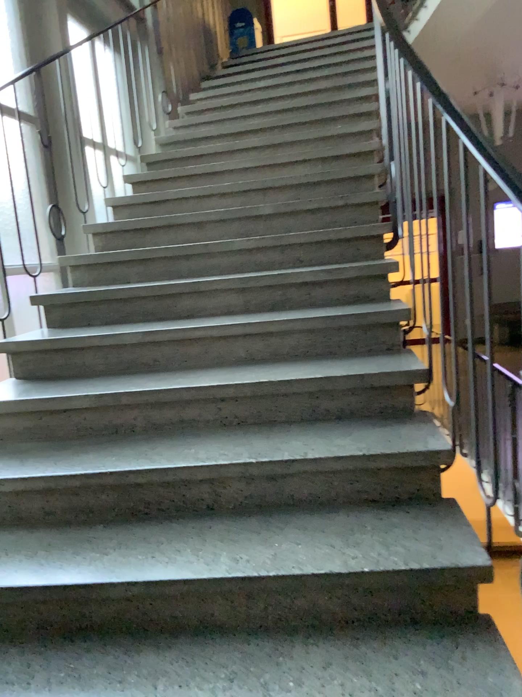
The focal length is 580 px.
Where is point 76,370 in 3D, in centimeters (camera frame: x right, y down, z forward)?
(-71, 11, 224)

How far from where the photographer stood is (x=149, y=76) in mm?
4301

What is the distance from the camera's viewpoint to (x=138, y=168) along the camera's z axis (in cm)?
391

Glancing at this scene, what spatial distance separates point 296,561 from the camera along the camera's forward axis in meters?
1.36

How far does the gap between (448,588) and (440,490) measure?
0.34 metres

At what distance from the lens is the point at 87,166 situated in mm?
3672

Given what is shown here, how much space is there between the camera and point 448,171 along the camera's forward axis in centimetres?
149

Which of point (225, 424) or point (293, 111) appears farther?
point (293, 111)

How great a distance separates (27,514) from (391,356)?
1276 mm

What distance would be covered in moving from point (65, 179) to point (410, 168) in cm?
243

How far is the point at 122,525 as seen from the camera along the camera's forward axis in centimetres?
165

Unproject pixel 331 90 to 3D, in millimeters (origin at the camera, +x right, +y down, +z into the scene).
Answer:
(550, -1918, 4410)

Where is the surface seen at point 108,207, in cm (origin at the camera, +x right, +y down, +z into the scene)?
(-91, -81, 348)

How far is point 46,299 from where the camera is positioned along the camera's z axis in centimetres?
258

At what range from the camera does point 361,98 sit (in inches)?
161

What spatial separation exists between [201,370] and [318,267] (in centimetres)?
67

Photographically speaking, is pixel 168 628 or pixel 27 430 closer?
pixel 168 628

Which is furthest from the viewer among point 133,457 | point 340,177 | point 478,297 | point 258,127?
point 258,127

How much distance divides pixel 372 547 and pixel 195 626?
0.47m

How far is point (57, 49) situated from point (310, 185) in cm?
184

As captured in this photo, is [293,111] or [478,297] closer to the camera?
[478,297]

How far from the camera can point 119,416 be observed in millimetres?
1994

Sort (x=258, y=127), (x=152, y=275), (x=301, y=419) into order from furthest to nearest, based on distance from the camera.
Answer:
(x=258, y=127)
(x=152, y=275)
(x=301, y=419)
